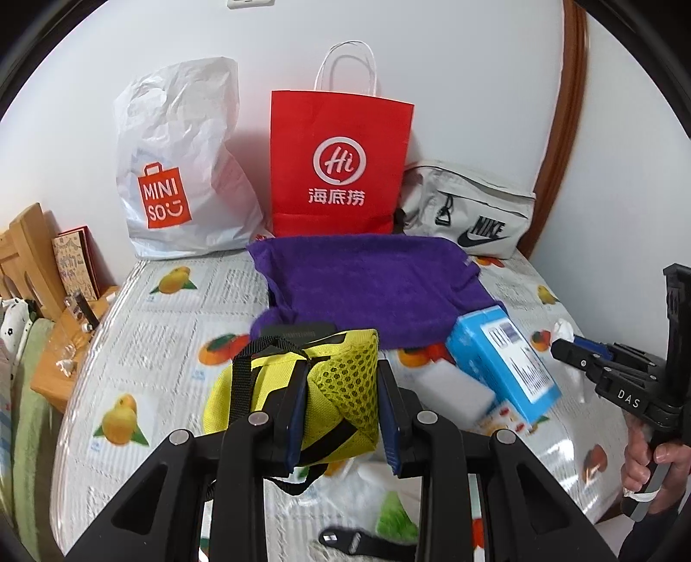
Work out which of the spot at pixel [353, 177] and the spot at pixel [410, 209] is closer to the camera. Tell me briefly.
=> Should be the spot at pixel [353, 177].
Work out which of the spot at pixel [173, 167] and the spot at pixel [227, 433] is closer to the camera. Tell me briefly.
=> Should be the spot at pixel [227, 433].
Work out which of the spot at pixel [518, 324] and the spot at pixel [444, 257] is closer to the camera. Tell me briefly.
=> Should be the spot at pixel [518, 324].
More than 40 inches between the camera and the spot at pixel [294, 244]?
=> no
